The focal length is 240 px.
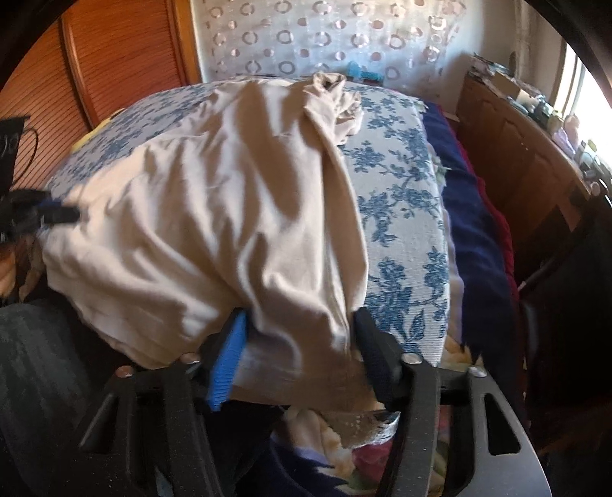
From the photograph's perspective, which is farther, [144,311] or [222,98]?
[222,98]

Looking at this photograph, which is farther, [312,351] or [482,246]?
[482,246]

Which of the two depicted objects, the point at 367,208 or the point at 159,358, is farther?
the point at 367,208

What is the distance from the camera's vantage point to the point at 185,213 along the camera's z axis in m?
0.136

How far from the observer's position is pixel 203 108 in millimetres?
272

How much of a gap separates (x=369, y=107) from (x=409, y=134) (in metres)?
0.089

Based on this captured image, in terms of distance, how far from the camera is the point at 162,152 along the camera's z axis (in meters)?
0.194

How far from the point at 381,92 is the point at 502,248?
1.602ft

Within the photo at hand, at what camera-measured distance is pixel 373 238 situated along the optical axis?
0.157 meters

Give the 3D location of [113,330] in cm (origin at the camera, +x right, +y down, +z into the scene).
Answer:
(-12.6, 5.3, 11.7)

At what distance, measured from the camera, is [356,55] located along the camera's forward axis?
1421 mm

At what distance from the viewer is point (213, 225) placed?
0.130 meters

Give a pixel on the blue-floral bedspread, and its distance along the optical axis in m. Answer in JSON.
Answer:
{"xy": [402, 199], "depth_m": 0.178}

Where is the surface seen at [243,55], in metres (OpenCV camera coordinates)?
(-0.518, -1.853, 1.578)

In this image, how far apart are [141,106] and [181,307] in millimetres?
590

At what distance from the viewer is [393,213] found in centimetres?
17.0

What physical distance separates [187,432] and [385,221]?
169mm

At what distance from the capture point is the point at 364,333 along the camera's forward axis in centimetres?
9.4
